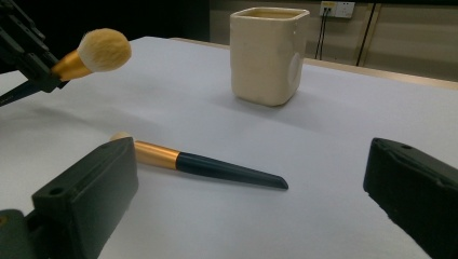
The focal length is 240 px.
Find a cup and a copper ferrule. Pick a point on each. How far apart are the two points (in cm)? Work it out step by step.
Cup: at (268, 28), depth ≈ 25.3 cm
Copper ferrule: at (70, 69), depth ≈ 25.9 cm
Offset across the image ≈ 22.3 cm
Depth offset = 25.9 - 25.3 = 0.6 cm
Total distance = sqrt(offset across the image^2 + depth offset^2) = sqrt(22.3^2 + 0.6^2) = 22.3 cm
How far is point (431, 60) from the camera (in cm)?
118.6
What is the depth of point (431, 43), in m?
1.16
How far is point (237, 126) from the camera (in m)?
0.27
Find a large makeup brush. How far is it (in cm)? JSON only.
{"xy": [153, 154], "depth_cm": 21.4}
